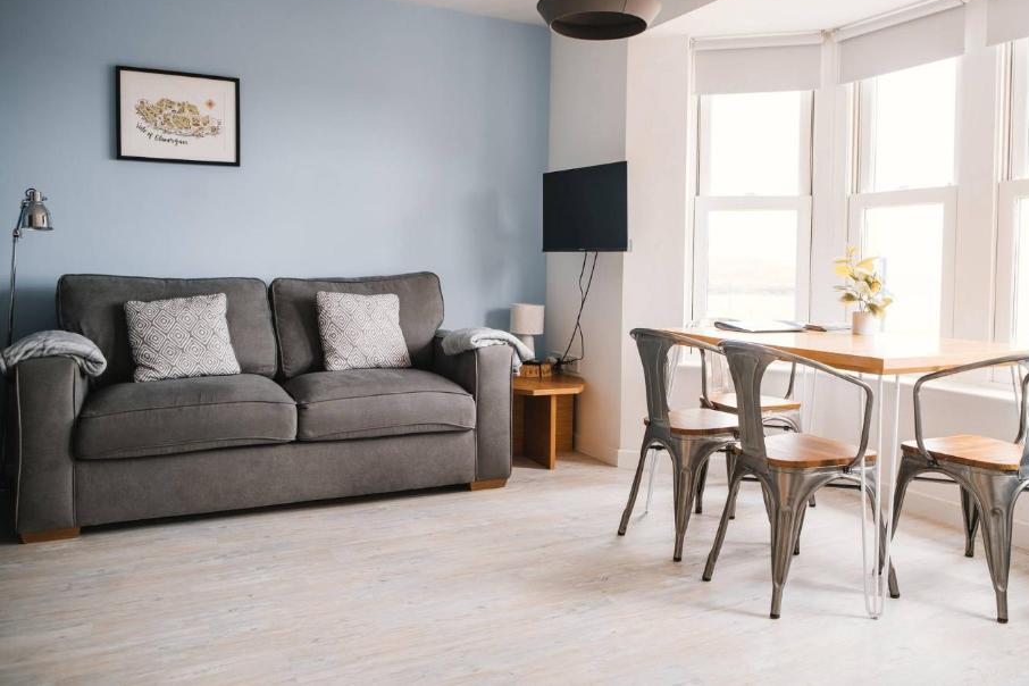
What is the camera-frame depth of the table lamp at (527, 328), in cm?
463.3
